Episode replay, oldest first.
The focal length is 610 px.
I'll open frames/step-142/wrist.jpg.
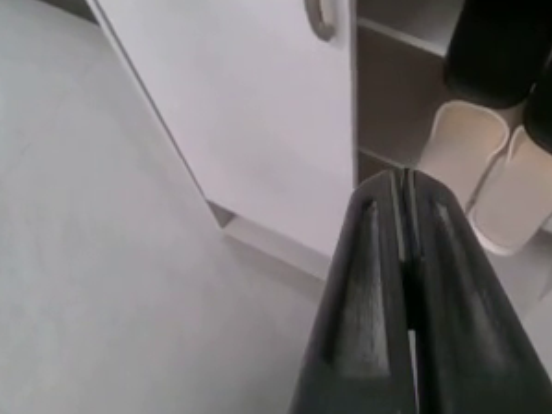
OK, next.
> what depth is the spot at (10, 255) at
1.252 m.
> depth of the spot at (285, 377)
1.060 m.
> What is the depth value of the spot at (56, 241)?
1.235 m.
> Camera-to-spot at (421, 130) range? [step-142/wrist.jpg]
0.771 m.
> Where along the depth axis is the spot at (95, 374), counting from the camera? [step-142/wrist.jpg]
1.144 m.
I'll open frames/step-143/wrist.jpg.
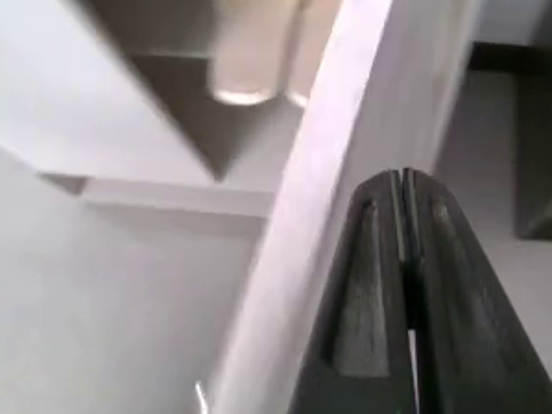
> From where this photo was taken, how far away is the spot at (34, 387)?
1.056 m.
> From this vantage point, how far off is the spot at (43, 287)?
1.067 m.
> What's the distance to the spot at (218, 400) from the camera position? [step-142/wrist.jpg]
1.075 m.
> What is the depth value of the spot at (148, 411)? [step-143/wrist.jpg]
1.009 m.
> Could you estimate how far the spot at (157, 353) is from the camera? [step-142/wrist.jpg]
1.129 m.
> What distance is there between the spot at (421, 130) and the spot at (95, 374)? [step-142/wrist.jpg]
0.753 m.
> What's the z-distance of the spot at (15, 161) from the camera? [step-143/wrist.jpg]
1.122 m.
